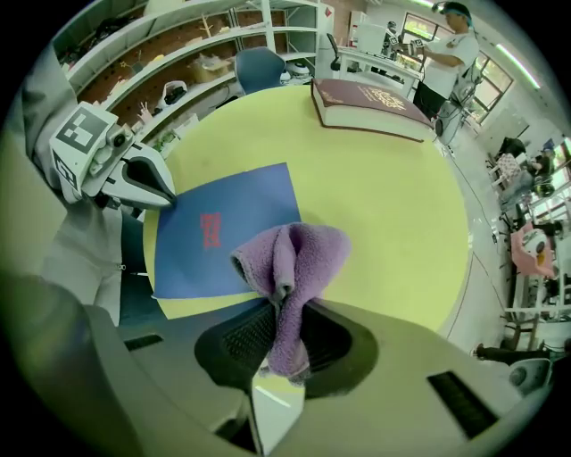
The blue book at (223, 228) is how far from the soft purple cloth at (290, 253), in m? ~0.094 m
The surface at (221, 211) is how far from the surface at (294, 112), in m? ~0.241 m
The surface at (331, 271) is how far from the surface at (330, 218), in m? ~0.065 m
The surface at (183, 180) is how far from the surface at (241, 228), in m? ~0.156 m
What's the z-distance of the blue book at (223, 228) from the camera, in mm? Maybe 155 mm.
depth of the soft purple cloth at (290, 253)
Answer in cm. I'd say 11.2 cm.
